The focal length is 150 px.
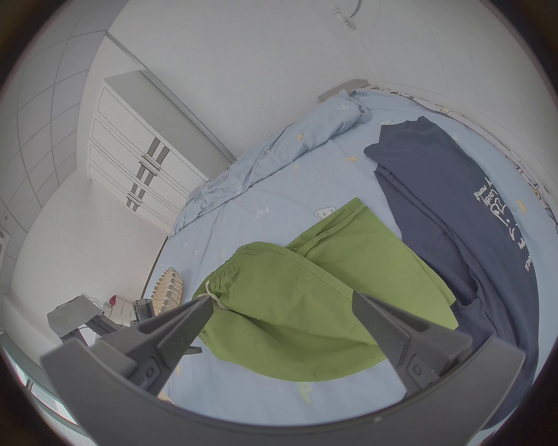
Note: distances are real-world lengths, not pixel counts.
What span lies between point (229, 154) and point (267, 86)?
861 millimetres

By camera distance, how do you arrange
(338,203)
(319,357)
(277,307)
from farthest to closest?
(338,203), (277,307), (319,357)

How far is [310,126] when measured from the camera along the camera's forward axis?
0.56 m

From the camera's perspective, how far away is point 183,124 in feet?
4.00

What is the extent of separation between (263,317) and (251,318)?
38 millimetres

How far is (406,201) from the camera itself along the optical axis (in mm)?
233

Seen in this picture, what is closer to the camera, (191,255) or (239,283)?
(239,283)

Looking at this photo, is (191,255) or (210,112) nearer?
(191,255)

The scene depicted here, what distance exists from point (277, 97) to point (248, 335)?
5.484 ft

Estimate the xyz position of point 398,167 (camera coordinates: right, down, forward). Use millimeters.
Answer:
(265, -124, 267)

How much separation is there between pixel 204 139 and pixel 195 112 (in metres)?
0.32

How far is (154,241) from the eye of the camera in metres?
2.32

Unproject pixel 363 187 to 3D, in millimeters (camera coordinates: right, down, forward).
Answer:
(200, -85, 319)

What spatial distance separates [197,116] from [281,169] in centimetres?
144.1

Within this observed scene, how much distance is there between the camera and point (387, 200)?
26.4cm

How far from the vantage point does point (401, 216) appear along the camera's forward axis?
0.23m

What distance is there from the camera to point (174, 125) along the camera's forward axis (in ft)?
3.66

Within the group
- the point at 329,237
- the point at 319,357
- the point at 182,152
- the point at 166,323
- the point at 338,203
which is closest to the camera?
the point at 166,323

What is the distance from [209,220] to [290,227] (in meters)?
0.56

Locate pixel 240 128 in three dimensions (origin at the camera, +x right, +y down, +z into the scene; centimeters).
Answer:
(-39.8, -101.4, 141.9)

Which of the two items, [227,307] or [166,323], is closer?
[166,323]

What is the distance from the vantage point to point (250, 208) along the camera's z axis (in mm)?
571

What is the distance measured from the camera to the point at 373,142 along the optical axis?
1.252ft
